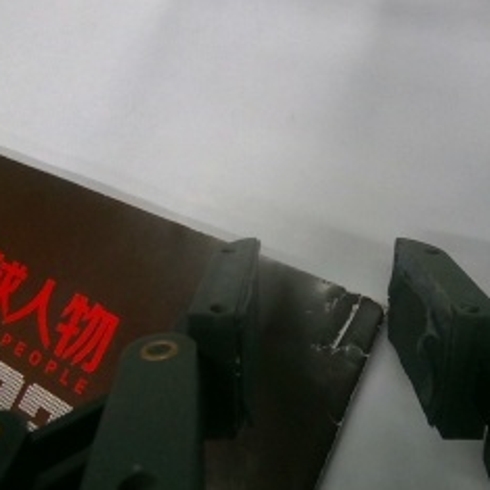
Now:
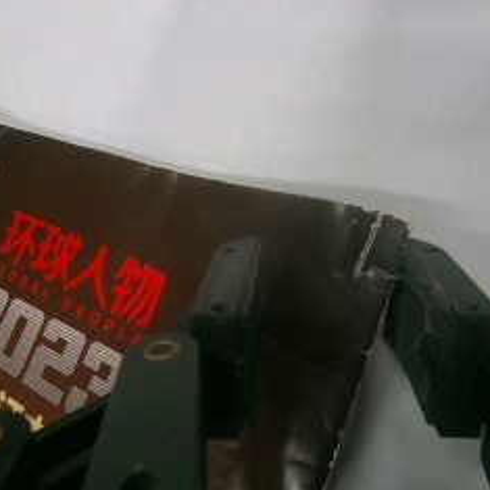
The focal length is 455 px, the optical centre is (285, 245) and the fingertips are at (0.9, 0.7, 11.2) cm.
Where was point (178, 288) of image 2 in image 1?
[130, 334]
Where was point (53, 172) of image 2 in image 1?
[2, 197]
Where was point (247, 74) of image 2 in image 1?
[223, 120]
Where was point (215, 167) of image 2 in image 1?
[183, 215]
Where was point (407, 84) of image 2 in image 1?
[386, 159]
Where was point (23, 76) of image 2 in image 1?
out of view
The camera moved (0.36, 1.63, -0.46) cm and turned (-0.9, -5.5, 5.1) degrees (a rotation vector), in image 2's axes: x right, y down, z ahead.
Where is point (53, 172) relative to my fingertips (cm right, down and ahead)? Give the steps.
Same point in image 1: (2, 197)
Lens distortion: small
Corrected for the turn = (2, 197) rotated by (0.9, 5.5, -5.1) degrees = (56, 215)
Disparity in y = 215 − 172 = 43 px
Pixels from centre = 215 − 245 = -30 px
Depth = (focal length × move down − pixels from centre × move ahead) / disparity = (455 × 1.63 − (-30) × (-0.46)) / 43 = (741.65 − 13.8) / 43 = 727.85 / 43 = 16.9 cm
Right of the camera = (x − centre x) × depth / focal length = (53 − 285) × 16.9 / 455 = -8.6 cm
Down from the camera = (y − centre y) × depth / focal length = (172 − 245) × 16.9 / 455 = -2.7 cm
Offset = (right, down, depth) − fingertips = (-8.6, -2.7, 16.9) − (0.9, 0.7, 11.2) = (-9.5, -3.4, 5.7) cm
Between the fingers? no
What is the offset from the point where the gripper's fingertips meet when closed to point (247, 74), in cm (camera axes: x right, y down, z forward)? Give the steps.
Same point in image 1: (223, 120)
Lens distortion: small
Corrected for the turn = (223, 120) rotated by (0.9, 5.5, -5.1) degrees = (256, 118)
Disparity in y = 118 − 74 = 44 px
Pixels from centre = 118 − 245 = -127 px
Depth = (focal length × move down − pixels from centre × move ahead) / disparity = (455 × 1.63 − (-127) × (-0.46)) / 44 = (741.65 − 58.42) / 44 = 683.23 / 44 = 15.5 cm
Right of the camera = (x − centre x) × depth / focal length = (247 − 285) × 15.5 / 455 = -1.3 cm
Down from the camera = (y − centre y) × depth / focal length = (74 − 245) × 15.5 / 455 = -5.8 cm
Offset = (right, down, depth) − fingertips = (-1.3, -5.8, 15.5) − (0.9, 0.7, 11.2) = (-2.2, -6.5, 4.3) cm
Between the fingers? no
